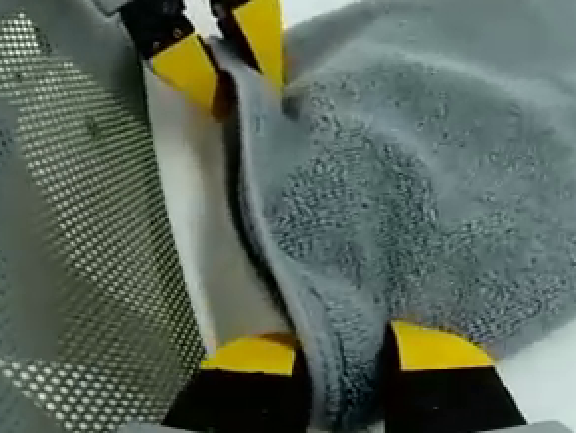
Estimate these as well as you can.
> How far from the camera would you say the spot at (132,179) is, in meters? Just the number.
0.17
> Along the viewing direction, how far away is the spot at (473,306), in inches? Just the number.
5
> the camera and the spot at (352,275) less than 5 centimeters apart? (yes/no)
no
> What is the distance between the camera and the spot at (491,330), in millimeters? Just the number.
122
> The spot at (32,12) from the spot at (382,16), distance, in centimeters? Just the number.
18
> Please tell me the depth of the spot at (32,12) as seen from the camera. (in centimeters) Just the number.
16
